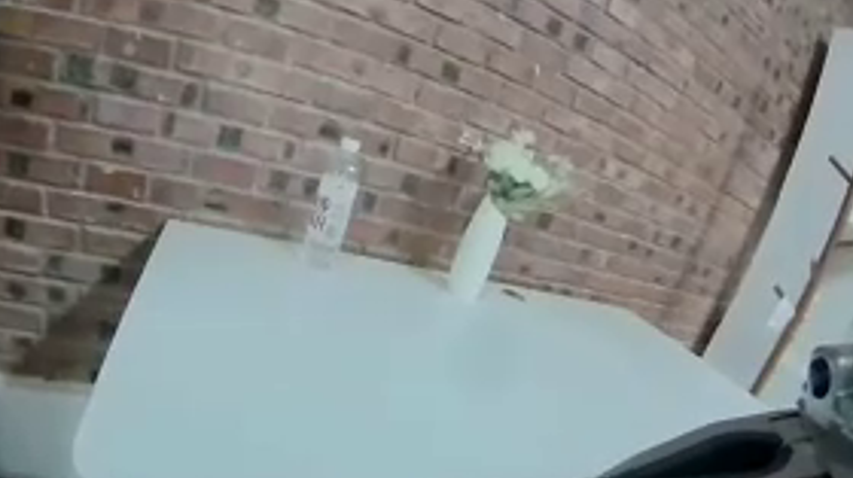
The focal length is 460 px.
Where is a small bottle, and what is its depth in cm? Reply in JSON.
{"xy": [339, 187], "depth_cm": 74.0}
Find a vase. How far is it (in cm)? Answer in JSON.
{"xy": [482, 235], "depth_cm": 85.0}
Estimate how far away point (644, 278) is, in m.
1.295
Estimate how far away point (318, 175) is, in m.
0.850
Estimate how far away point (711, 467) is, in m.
0.174
